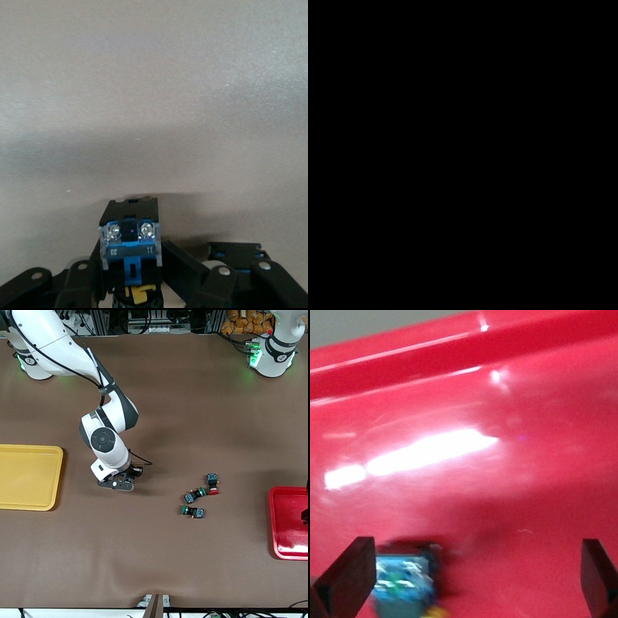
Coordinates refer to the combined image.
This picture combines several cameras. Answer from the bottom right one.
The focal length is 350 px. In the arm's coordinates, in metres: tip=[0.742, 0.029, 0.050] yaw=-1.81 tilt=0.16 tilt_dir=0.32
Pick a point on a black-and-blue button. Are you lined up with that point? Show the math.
Black-and-blue button: pixel (402, 585)
Spot straight below the gripper: (491, 531)
Offset right in the picture ≈ -0.047 m
Offset up in the picture ≈ -0.023 m
Picture right, in the arm's axes = (cos(yaw), sin(yaw)) = (cos(-1.81), sin(-1.81)) = (-0.237, -0.972)
Picture up, in the arm's axes = (-sin(yaw), cos(yaw)) = (0.972, -0.237)
Move = offset right × picture right + offset up × picture up = -0.047 × (-0.237, -0.972) + (-0.023) × (0.972, -0.237) = (-0.011, 0.051) m
Target = tip + move = (0.742, 0.029) + (-0.011, 0.051) = (0.731, 0.080) m
Length of the move = √((-0.011)² + 0.051²) = 0.052 m
Lined up (within 0.02 m)? 0.052 ≥ 0.02, so no
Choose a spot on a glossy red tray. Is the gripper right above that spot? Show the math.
Glossy red tray: pixel (569, 433)
Spot straight below the gripper: (491, 531)
Offset right in the picture ≈ 0.048 m
Offset up in the picture ≈ 0.059 m
Picture right, in the arm's axes = (cos(yaw), sin(yaw)) = (cos(-1.81), sin(-1.81)) = (-0.237, -0.972)
Picture up, in the arm's axes = (-sin(yaw), cos(yaw)) = (0.972, -0.237)
Move = offset right × picture right + offset up × picture up = 0.048 × (-0.237, -0.972) + 0.059 × (0.972, -0.237) = (0.046, -0.061) m
Target = tip + move = (0.742, 0.029) + (0.046, -0.061) = (0.788, -0.032) m
Length of the move = √(0.046² + (-0.061)²) = 0.076 m
Lined up (within 0.02 m)? 0.076 ≥ 0.02, so no
